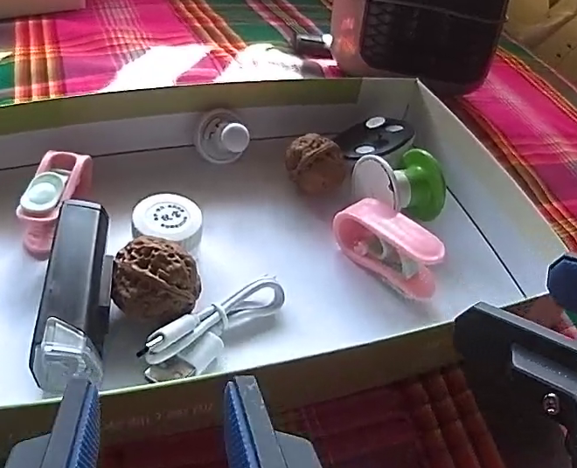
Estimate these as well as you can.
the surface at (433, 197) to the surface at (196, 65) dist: 175 millimeters
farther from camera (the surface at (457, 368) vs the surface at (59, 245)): the surface at (457, 368)
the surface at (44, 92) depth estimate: 280 millimeters
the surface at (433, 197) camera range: 238 millimeters
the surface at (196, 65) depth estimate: 326 millimeters
